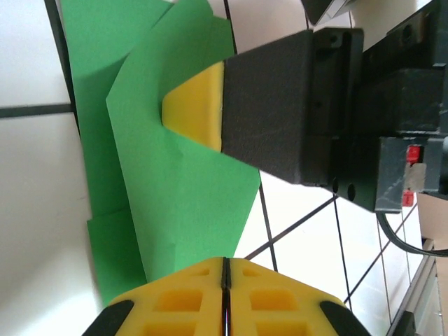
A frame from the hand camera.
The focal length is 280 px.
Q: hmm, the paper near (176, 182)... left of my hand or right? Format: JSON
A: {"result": "left"}
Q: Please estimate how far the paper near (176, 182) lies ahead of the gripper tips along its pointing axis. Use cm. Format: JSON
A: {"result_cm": 5}
